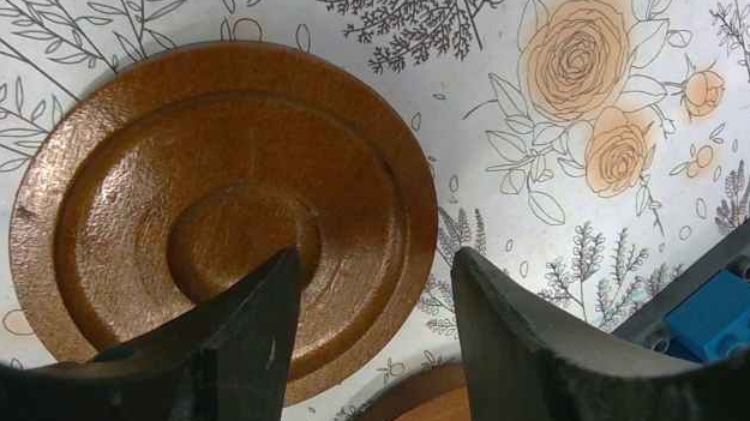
From the end effector fingertips to the blue block at [724, 319] it is 141 mm.
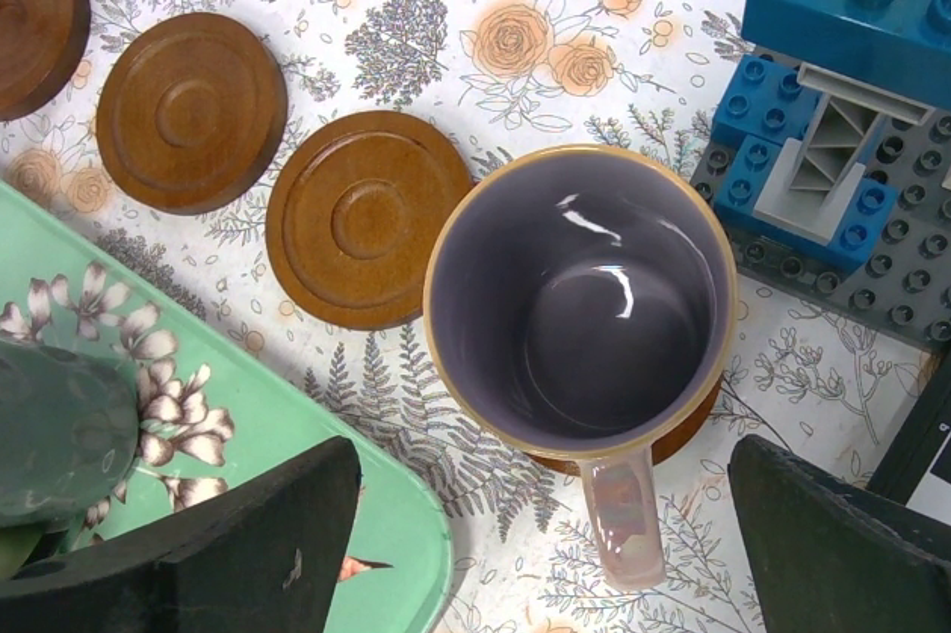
From the end effector fingertips to the dark green cup it is 248 mm.
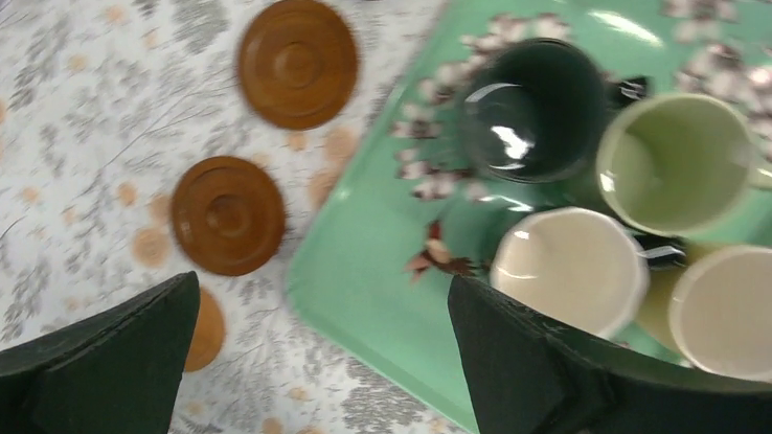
From the end effector fingertips to the green tray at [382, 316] it is 261 mm.
